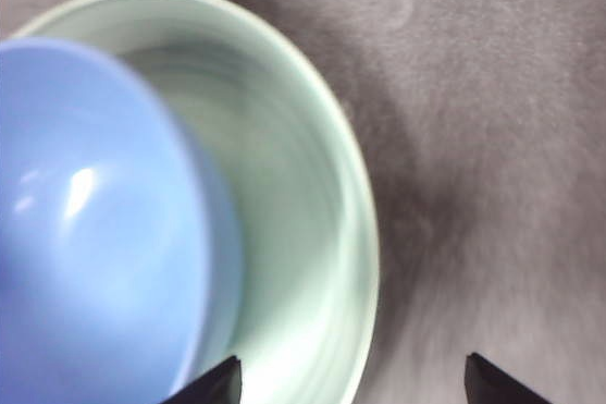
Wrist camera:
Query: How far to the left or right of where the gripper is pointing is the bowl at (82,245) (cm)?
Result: left by 11.3
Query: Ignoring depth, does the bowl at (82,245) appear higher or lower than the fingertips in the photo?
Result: higher
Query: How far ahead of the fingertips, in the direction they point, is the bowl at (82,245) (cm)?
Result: 8.9
